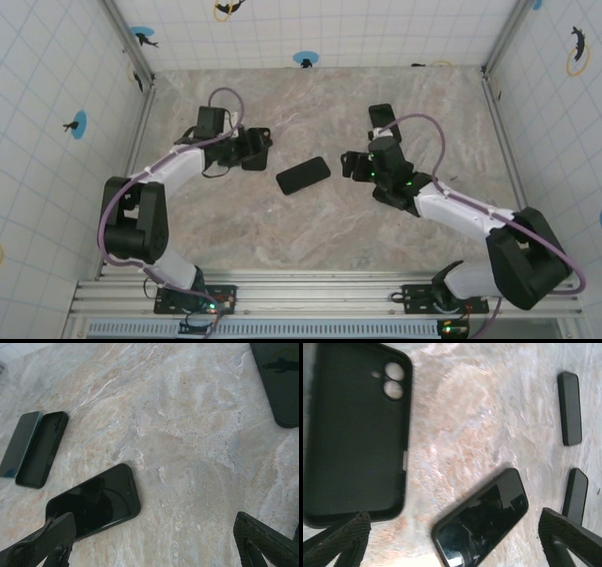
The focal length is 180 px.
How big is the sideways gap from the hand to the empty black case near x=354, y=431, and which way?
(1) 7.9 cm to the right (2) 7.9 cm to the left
(2)
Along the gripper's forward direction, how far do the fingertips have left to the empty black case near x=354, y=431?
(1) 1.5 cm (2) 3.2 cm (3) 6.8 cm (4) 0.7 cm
(3)
